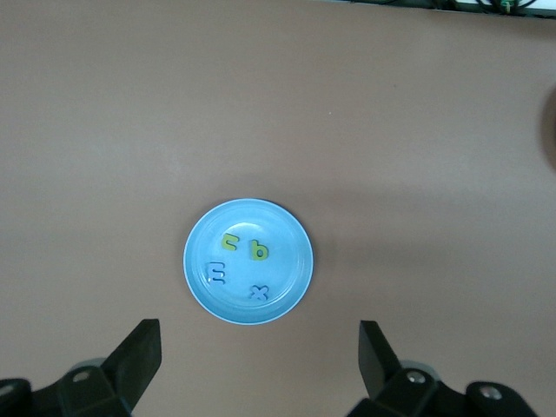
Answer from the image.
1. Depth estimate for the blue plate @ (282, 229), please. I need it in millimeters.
536 mm
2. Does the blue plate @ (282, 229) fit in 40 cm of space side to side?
Yes
